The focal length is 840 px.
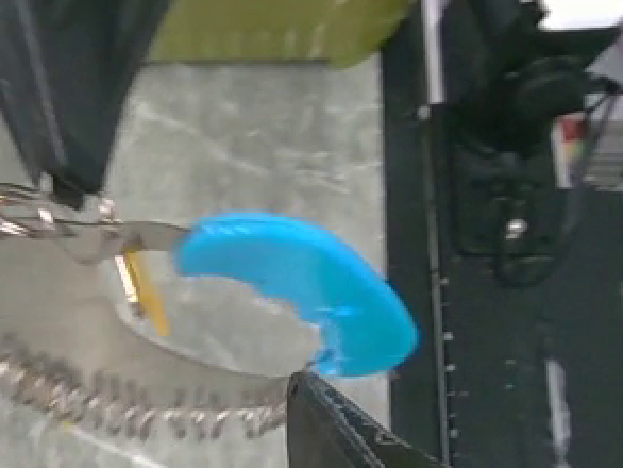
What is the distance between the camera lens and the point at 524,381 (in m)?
0.541

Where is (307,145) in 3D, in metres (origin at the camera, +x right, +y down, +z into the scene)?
(-0.005, -0.062, 0.605)

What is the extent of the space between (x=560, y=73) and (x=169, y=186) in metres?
0.256

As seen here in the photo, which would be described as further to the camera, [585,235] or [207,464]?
[585,235]

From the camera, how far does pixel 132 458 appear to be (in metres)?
0.500

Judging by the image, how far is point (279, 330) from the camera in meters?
0.544

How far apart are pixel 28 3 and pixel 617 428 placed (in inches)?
18.51

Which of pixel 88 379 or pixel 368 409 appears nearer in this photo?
pixel 88 379

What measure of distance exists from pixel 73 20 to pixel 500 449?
0.423 meters

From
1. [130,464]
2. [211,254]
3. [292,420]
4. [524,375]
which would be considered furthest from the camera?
[524,375]

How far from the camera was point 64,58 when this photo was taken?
0.556 feet

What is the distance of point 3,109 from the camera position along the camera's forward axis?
0.168m

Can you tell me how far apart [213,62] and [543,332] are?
0.299 meters

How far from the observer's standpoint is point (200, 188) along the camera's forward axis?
58.4 centimetres

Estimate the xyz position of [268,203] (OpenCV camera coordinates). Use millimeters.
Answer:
(-31, -21, 583)

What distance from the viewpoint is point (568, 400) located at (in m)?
0.537

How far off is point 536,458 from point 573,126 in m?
0.231

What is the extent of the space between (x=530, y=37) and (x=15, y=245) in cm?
36.7

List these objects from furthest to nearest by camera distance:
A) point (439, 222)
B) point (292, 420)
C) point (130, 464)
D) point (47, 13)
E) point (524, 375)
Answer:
point (439, 222), point (524, 375), point (130, 464), point (47, 13), point (292, 420)

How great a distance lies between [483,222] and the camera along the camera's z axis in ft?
1.900

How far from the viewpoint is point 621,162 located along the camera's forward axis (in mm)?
610

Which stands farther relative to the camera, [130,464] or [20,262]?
[130,464]

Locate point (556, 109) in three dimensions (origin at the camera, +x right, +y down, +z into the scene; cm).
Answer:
(13.9, -7.1, 51.9)
